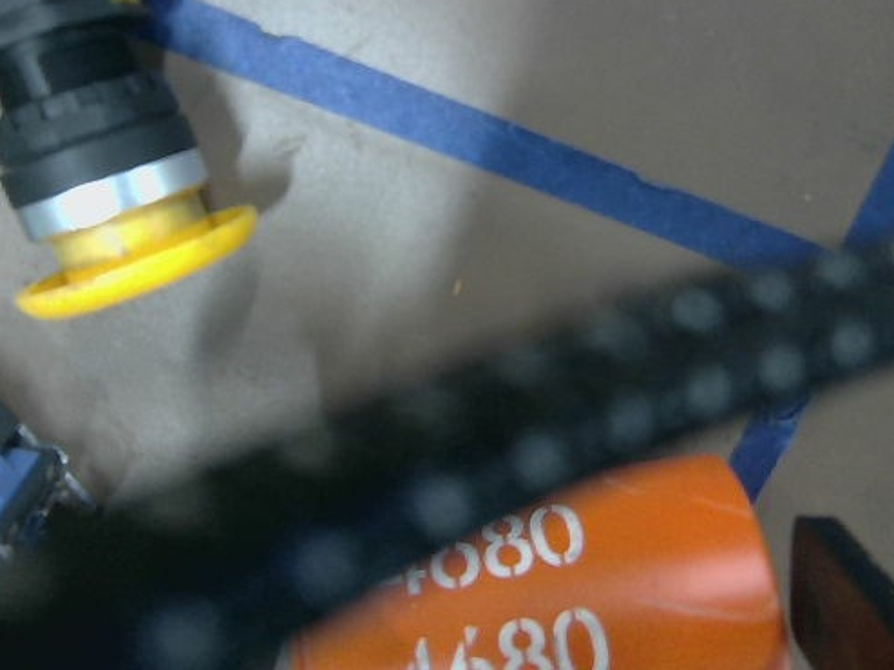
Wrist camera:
I'm teleoperating. How do I nudge the gripper in its own frame to get to the yellow cap @ (154,245)? Use centimetres.
=> 5.8cm to the left, 6.0cm up, 3.0cm back
